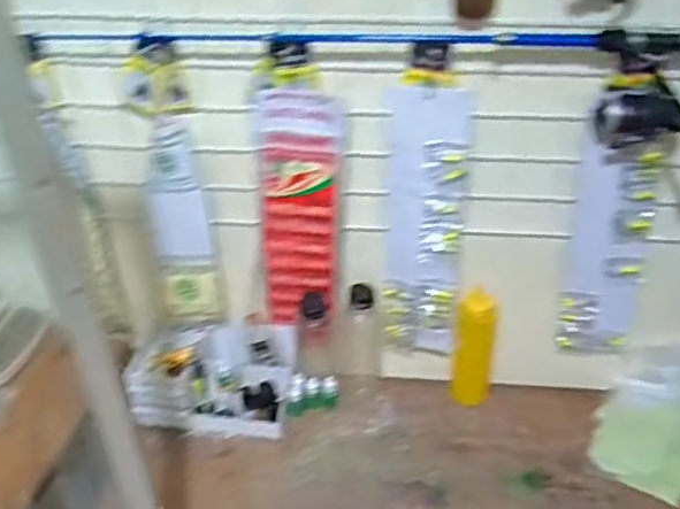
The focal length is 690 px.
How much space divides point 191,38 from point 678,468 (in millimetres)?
851

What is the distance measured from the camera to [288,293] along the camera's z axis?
1045 mm

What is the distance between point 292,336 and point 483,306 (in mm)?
293

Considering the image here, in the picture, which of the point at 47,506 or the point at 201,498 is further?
the point at 47,506

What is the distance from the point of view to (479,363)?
106.4cm

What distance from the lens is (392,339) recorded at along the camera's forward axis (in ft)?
3.535

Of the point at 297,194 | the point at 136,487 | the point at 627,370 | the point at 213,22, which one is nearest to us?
the point at 136,487

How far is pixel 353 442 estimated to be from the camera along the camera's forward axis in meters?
1.023

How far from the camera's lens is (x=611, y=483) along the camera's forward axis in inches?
37.24

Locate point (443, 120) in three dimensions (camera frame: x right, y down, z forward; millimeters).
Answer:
(127, -165, 850)

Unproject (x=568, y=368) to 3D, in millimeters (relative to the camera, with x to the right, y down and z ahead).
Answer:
(355, 177, 1075)

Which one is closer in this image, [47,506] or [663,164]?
[663,164]

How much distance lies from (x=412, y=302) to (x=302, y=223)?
205 mm

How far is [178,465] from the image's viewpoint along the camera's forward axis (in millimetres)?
972

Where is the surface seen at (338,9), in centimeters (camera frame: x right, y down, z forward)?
(-0.1, -28.8, 81.4)

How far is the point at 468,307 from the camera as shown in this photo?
1.016m

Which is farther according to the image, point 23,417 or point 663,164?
point 23,417

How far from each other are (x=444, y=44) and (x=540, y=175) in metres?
0.224

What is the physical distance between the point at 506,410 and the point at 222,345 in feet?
1.483

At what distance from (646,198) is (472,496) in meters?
0.460

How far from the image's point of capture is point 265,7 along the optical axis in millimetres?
820

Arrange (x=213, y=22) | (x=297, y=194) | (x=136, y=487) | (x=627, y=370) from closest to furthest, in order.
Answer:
(x=136, y=487), (x=213, y=22), (x=297, y=194), (x=627, y=370)

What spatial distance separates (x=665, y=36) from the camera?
80.4 centimetres
